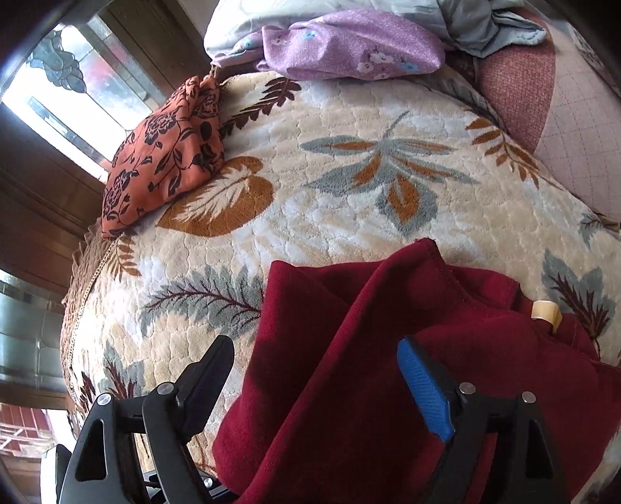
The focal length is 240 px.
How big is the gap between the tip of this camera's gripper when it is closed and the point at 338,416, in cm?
4.6

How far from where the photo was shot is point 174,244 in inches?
9.53

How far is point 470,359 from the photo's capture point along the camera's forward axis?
0.118 meters

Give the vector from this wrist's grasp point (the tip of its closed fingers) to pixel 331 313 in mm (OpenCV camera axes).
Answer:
(12, -11, 31)

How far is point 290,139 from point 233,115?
128 mm

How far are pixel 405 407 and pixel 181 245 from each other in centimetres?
26.2

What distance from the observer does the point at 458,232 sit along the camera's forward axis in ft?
0.576

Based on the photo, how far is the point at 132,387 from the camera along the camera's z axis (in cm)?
20.3

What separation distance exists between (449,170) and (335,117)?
0.140m

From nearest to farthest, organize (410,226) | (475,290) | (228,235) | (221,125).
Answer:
(475,290), (410,226), (228,235), (221,125)

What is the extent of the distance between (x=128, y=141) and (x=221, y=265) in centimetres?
33.3

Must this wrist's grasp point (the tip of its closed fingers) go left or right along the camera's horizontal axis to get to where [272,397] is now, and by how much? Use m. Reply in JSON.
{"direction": "left", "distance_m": 0.025}

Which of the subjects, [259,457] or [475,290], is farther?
[475,290]

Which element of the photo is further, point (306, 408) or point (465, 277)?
point (465, 277)

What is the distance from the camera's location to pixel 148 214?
11.02 inches

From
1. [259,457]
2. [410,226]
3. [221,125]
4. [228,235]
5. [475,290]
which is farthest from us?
[221,125]

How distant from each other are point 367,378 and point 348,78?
12.65 inches

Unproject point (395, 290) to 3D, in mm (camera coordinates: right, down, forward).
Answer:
(53, 9, 146)

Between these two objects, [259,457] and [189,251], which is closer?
[259,457]

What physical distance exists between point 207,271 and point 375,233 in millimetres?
163

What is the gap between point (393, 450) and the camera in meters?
0.112

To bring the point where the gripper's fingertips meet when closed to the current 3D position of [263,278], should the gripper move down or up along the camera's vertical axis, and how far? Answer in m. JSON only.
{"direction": "up", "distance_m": 0.034}

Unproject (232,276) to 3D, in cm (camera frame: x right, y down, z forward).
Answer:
(-7.3, 0.0, 21.2)

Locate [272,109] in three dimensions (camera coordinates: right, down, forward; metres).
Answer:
(-0.054, -0.226, 0.264)

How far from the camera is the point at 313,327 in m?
0.152

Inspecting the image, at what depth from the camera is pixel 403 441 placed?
0.114 m

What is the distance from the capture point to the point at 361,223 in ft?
0.641
